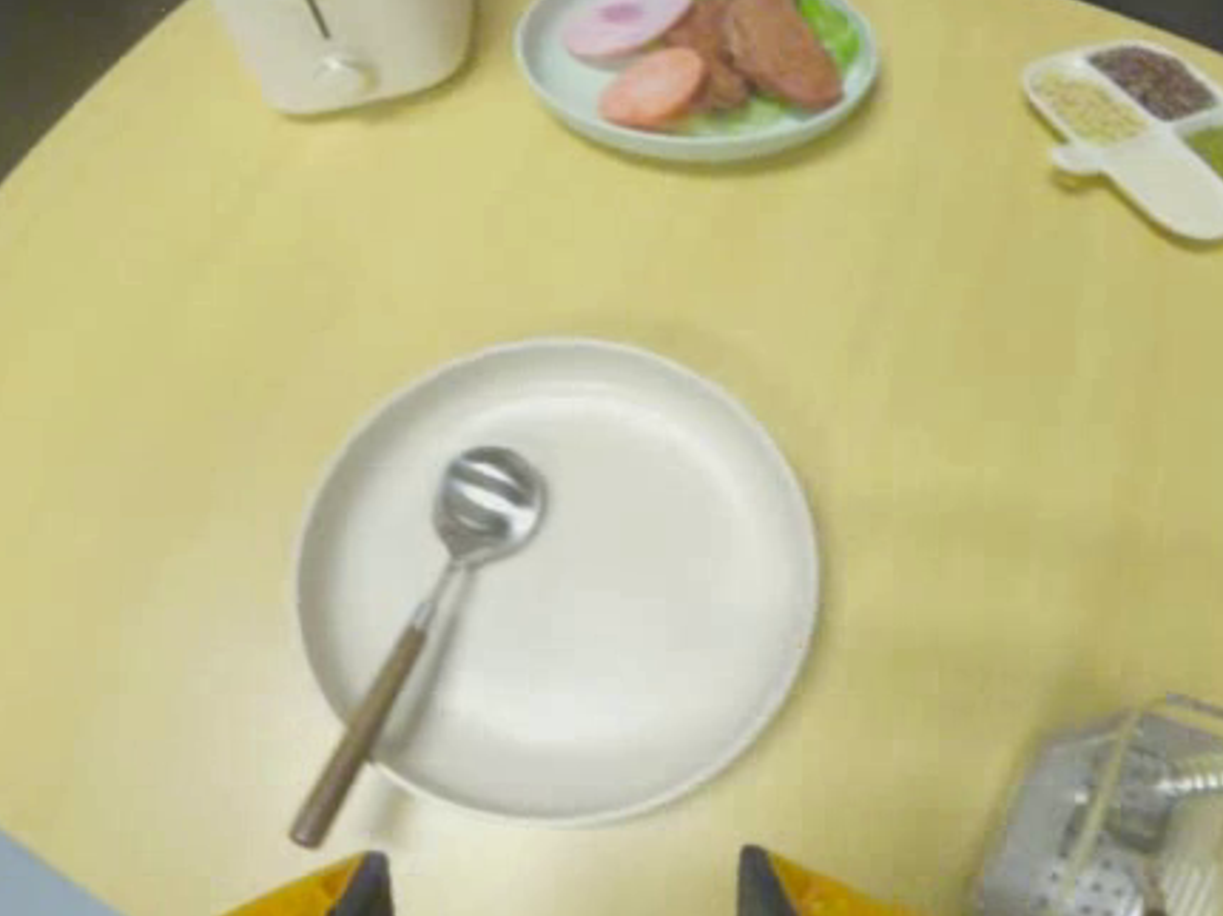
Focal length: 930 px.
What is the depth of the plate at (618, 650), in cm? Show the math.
Actual size ≈ 20.5 cm
Opposite edges: (297, 581), (820, 581)
Size in the image = 820 - 297 = 523 px
Distance from the camera = focal length * actual size / size in the image = 930 * 20.5 / 523 = 36.5 cm
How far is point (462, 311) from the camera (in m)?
0.431
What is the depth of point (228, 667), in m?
0.374
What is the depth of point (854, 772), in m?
0.338
